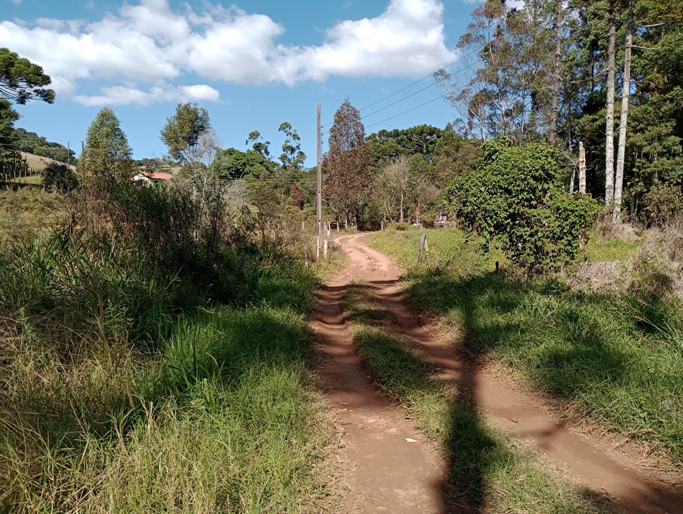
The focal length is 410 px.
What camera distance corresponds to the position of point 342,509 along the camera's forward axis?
2.77 meters

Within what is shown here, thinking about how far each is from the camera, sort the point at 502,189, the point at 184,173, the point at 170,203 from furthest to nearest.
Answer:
the point at 184,173 > the point at 502,189 > the point at 170,203

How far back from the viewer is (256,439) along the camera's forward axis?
3.23 meters

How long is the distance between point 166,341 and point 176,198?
3.16 meters

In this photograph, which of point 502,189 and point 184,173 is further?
point 184,173

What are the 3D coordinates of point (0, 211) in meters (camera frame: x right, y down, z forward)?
(-5.06, -0.67, 6.16)

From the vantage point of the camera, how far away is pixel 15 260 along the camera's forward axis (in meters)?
4.45

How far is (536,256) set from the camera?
816 cm

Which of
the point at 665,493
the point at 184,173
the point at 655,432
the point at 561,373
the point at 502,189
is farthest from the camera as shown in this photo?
the point at 184,173

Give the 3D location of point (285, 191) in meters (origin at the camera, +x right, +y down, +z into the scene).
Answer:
(-8.43, -9.90, 62.28)

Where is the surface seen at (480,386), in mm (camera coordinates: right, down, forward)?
(1649, 1527, 4906)

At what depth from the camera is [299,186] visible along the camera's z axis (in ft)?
196

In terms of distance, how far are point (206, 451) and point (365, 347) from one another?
318 centimetres

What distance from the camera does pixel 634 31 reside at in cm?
2397

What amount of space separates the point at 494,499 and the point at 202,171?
26992 millimetres

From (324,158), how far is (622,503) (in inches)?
1601

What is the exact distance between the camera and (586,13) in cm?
2741

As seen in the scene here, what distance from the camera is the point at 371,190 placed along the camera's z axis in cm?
4241

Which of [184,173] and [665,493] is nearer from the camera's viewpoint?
[665,493]

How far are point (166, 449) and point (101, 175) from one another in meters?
5.18

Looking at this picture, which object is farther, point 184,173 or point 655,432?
point 184,173

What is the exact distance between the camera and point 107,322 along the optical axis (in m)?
3.78

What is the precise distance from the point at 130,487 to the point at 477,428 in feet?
9.29
